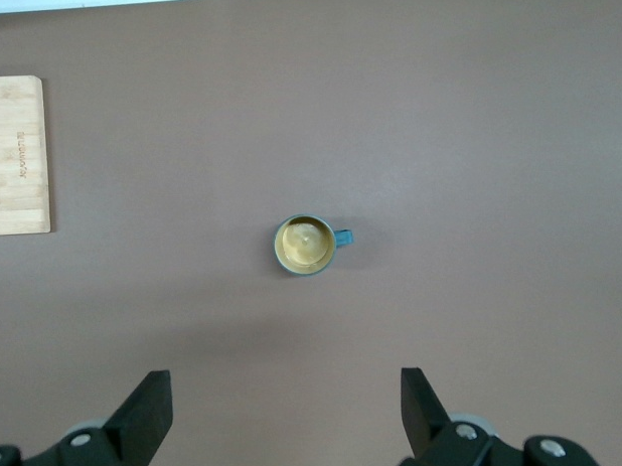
distance from point x=435, y=205 to the cup located at x=307, y=245: 0.21 m
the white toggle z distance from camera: not in this picture
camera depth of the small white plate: small white plate not visible
